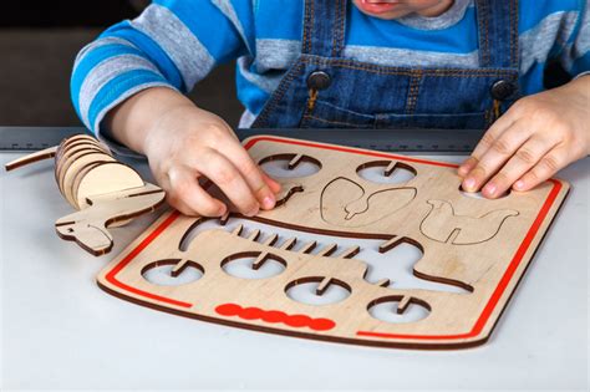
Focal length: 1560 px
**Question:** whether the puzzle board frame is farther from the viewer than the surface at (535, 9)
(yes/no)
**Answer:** no

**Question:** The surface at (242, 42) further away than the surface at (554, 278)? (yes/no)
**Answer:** yes

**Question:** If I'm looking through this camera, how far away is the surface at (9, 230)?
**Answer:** I'd estimate 1146 millimetres.

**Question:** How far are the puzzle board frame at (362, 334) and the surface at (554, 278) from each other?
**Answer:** Just about 158 millimetres.

